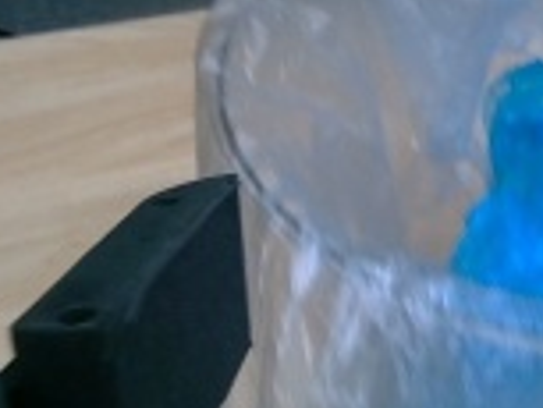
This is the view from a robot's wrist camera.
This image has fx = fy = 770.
Estimate the distance between the camera and pixel (175, 161). In inches, please.
15.6 in
between pixel (79, 1) and pixel (289, 76) which is further from camera
pixel (79, 1)
Could you work out the distance between pixel (175, 161) and pixel (157, 388), in inches?
12.6 in
Compared to pixel (157, 388), how much farther from the lens is pixel (33, 111), in inches?
13.9 in
